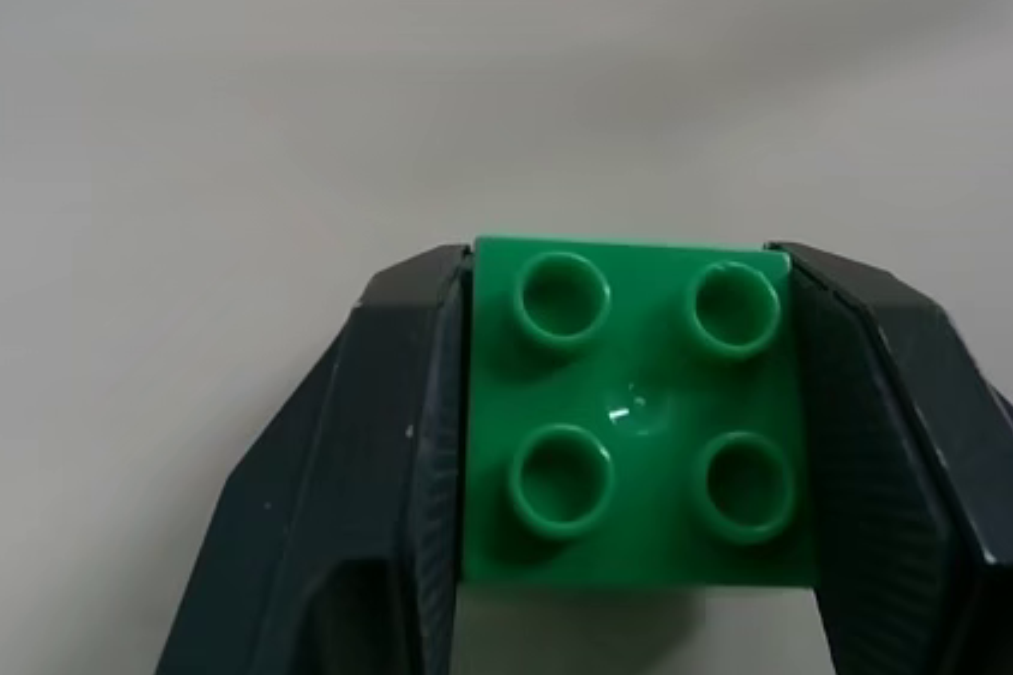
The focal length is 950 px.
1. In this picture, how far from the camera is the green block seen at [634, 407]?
approximately 8.7cm
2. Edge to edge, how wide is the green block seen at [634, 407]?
approximately 3.0cm
